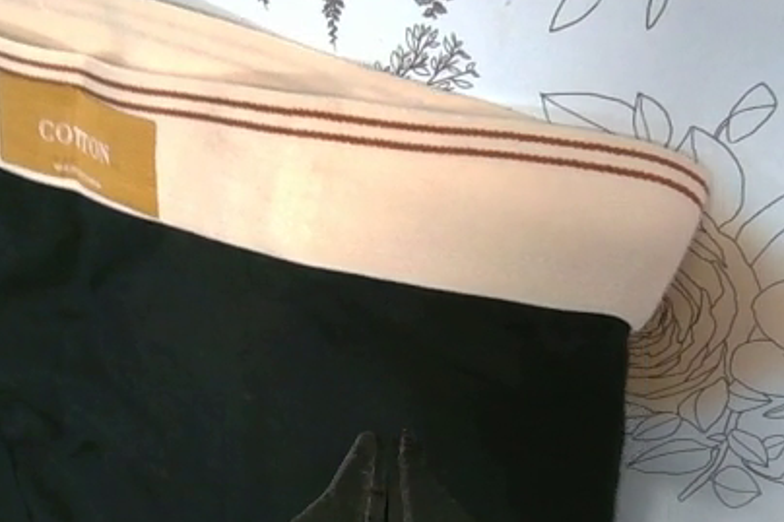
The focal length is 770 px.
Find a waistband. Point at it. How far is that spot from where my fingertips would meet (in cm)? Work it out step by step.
Where the fingertips would meet: pixel (389, 450), depth ~ 14.9 cm
Waistband: pixel (212, 129), depth ~ 16.3 cm
Forward = object depth - fingertip depth = 16.3 - 14.9 = 1.4 cm
Right of the fingertips ~ -3.8 cm
Down from the fingertips ~ -6.7 cm
Total distance = sqrt(forward**2 + right**2 + down**2) = sqrt(1.4**2 + (-3.8)**2 + (-6.7)**2) = 7.8 cm
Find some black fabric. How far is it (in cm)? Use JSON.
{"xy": [109, 391], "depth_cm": 22.2}
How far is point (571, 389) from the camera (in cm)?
15.6
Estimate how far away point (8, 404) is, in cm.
24.6
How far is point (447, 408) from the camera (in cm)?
16.9
